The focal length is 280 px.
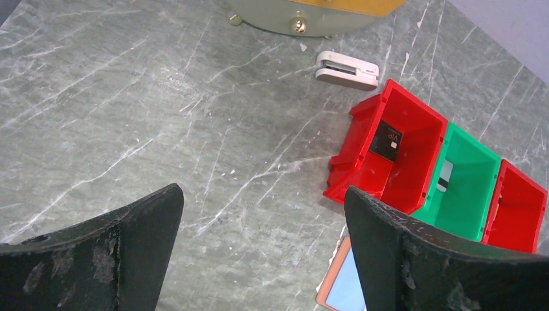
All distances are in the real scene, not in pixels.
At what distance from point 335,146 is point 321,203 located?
92 mm

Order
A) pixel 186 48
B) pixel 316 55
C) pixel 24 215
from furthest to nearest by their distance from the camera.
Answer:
1. pixel 316 55
2. pixel 186 48
3. pixel 24 215

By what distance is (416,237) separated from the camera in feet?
0.261

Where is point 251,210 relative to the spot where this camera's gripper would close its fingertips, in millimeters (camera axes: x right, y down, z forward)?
(-25, 57, 237)

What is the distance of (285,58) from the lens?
0.424 meters

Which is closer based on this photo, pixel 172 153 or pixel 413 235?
pixel 413 235

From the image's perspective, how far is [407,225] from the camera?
0.091 m

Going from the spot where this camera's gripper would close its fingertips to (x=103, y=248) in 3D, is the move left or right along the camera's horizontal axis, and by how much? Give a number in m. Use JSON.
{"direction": "left", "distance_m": 0.043}

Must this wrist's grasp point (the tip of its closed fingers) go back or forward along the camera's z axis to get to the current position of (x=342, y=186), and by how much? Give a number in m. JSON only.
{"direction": "forward", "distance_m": 0.224}

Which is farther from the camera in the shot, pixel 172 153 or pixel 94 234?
pixel 172 153

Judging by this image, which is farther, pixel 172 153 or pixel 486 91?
pixel 486 91

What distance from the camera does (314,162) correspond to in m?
0.423

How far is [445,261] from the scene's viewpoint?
6.3 centimetres

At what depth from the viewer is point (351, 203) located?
0.453 ft

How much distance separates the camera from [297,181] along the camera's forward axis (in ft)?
1.350

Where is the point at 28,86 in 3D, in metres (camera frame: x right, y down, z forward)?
(-0.282, -0.081, 0.318)

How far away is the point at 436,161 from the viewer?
399 millimetres

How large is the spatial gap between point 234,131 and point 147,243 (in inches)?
11.42

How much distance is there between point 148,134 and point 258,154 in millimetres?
146

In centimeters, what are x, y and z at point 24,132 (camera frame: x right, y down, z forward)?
(-28.2, -2.8, 31.3)

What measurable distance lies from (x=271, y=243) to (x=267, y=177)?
3.64 inches

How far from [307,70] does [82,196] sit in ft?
1.143

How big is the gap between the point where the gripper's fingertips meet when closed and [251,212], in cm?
24.5

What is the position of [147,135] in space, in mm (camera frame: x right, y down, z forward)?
(-160, -28, 353)

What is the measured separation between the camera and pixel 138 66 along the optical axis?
1.171 feet

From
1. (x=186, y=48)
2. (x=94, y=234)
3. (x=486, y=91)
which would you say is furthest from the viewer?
(x=486, y=91)

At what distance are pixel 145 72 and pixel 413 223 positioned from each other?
1.197 ft
